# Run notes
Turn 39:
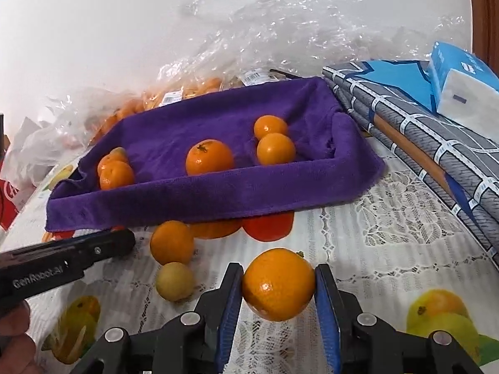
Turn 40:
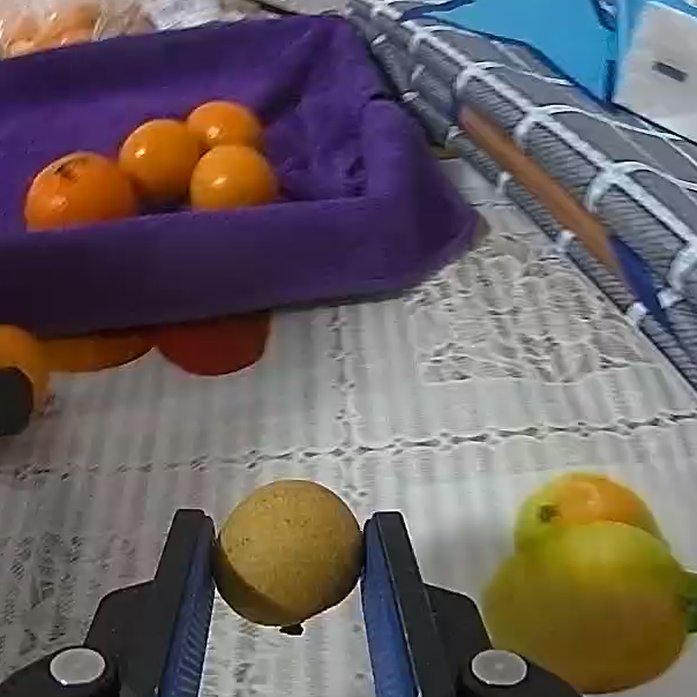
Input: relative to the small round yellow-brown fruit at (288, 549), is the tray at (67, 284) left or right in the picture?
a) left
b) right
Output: a
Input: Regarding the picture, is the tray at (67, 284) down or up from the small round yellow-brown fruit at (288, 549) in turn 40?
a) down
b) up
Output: b
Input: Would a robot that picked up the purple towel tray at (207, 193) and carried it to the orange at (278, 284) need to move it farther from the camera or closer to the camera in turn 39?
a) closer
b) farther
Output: a
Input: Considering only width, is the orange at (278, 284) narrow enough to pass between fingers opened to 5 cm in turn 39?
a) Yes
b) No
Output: a
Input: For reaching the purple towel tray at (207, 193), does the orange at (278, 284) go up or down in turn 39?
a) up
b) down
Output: a
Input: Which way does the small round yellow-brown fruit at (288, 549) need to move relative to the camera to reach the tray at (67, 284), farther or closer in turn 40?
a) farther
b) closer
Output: a
